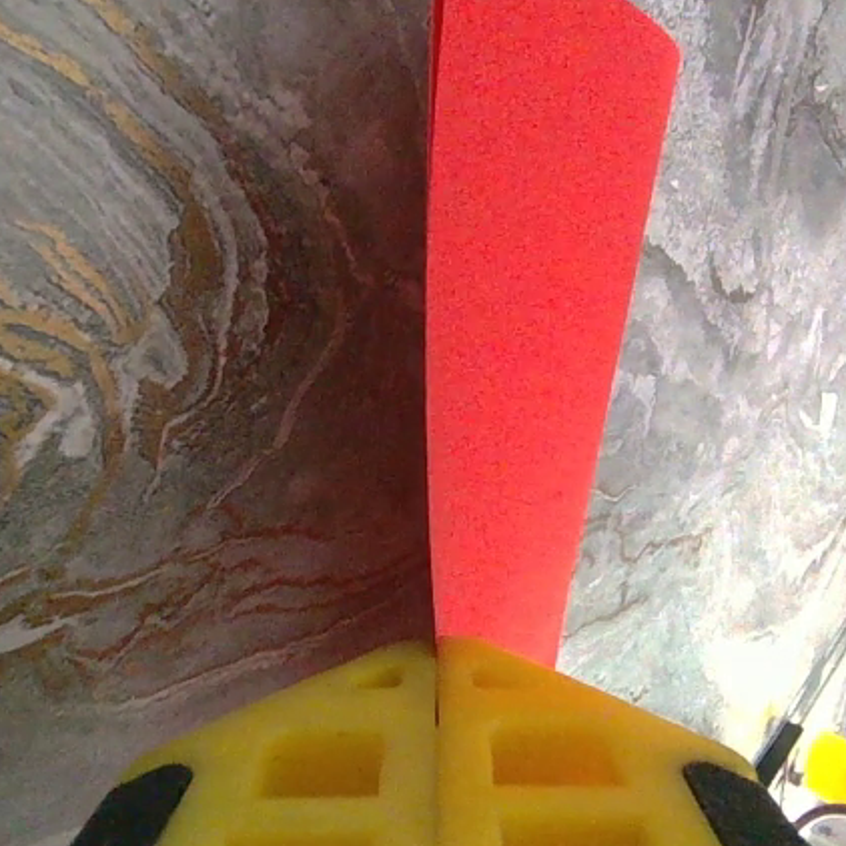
How far does the red paper at pixel x=552, y=81 sit to either side of the jaws? In metres, please. Tell me briefly.
Estimate: 0.017m to the right.
remaining fingertip advance to the red paper at pixel x=552, y=81? In metres, please. Tell me briefly.
Looks like 0.051m.
